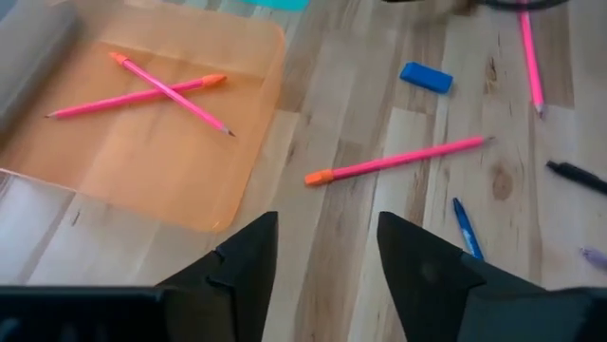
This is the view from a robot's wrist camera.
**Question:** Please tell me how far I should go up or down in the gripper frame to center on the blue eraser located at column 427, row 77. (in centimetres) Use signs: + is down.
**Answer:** -4.1

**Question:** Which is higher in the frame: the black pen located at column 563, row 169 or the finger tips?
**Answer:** The black pen located at column 563, row 169.

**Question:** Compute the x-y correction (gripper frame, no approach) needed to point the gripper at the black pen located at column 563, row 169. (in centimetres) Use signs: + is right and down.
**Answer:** [22.0, 3.4]

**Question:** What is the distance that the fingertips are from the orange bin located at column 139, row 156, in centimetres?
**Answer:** 24.8

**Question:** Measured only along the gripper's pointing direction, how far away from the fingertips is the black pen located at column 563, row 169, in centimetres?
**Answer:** 16.0

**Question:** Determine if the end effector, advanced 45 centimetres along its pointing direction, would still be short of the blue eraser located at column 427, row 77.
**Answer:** No.

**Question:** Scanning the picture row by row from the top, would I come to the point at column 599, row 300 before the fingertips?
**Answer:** No.

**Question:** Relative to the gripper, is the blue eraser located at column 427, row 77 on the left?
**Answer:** No.

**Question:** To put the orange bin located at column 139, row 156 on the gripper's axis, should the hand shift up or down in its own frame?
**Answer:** down

